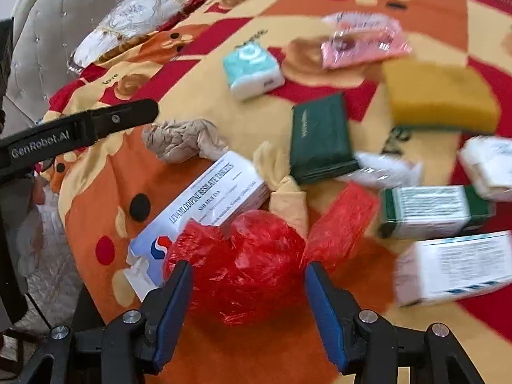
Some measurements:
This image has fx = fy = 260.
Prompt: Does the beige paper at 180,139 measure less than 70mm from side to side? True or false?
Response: true

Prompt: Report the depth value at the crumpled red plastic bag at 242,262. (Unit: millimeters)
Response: roughly 120mm

